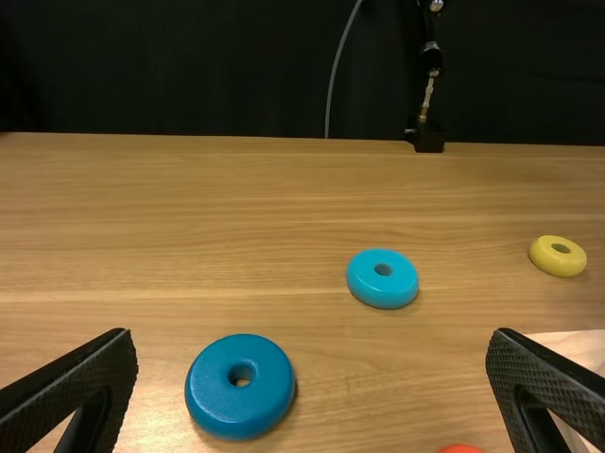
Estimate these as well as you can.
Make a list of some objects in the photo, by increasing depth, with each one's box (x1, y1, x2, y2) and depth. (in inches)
- dark blue ring: [185, 334, 295, 440]; 9.2 in
- yellow ring: [529, 235, 587, 277]; 13.7 in

